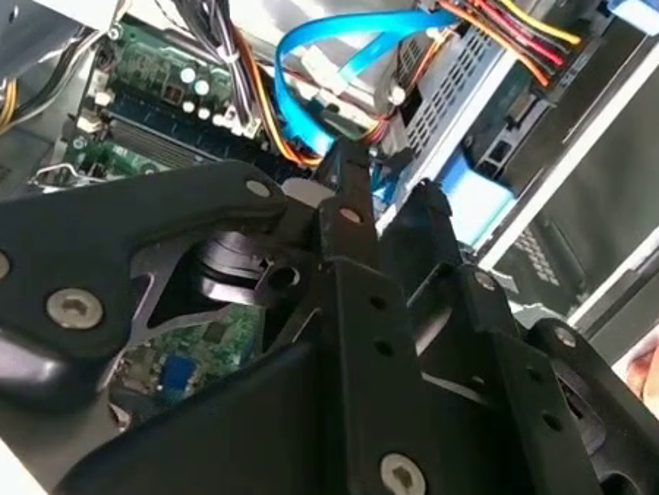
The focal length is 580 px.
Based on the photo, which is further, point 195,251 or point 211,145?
point 211,145

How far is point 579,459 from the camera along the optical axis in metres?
0.079

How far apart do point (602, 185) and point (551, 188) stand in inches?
3.42

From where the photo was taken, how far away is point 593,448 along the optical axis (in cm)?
10.5

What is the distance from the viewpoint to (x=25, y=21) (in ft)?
0.652

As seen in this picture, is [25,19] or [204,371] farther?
[204,371]

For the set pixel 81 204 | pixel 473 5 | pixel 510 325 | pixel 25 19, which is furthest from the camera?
pixel 25 19

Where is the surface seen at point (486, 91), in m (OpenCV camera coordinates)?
(0.053, -0.053, 0.193)

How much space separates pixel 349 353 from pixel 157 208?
0.038 metres

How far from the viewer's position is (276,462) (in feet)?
0.220

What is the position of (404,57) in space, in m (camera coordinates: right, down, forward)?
(0.036, -0.090, 0.272)

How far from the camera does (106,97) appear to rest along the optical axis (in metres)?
0.305

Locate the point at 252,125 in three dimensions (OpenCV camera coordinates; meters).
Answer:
(-0.041, -0.066, 0.312)

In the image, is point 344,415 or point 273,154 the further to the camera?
point 273,154

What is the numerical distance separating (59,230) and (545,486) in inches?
2.79

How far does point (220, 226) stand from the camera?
99mm

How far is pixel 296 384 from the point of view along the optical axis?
3.08 inches

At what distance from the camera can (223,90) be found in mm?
323

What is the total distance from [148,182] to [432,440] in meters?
0.060

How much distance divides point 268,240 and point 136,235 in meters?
0.028

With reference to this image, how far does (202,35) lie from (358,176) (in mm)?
157

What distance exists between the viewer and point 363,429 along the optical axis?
6.7cm

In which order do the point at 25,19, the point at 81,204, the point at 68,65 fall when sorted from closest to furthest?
the point at 81,204 < the point at 25,19 < the point at 68,65
